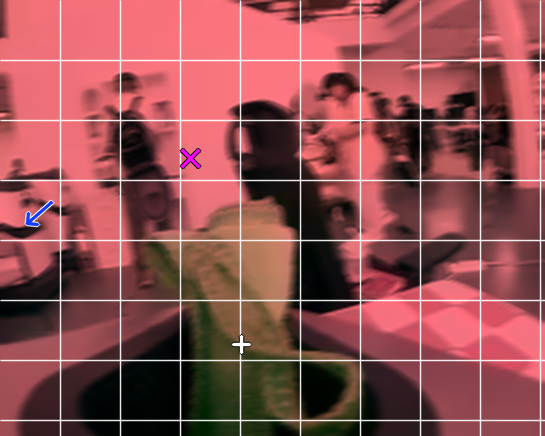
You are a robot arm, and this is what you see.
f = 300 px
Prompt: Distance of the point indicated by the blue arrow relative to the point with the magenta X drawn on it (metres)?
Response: roughly 1.70 meters

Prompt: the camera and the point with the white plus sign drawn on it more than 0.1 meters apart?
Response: nope

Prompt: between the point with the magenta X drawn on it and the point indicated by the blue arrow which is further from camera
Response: the point with the magenta X drawn on it

